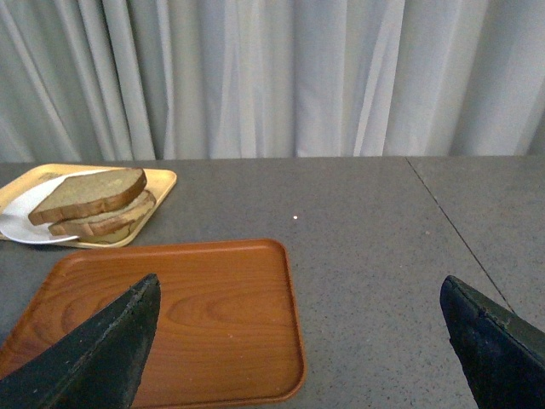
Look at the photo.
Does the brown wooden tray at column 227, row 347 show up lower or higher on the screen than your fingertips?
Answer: lower
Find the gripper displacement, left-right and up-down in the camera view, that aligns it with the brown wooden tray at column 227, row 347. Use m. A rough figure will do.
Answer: 0.05 m left, 0.23 m down
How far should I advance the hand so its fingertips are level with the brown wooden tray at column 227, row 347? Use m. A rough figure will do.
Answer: 0.15 m
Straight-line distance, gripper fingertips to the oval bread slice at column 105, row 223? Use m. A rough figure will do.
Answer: 0.43 m
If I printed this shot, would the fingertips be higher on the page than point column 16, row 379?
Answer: yes
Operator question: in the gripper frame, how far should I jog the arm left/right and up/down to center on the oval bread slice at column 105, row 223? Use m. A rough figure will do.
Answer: 0.24 m left, 0.18 m down
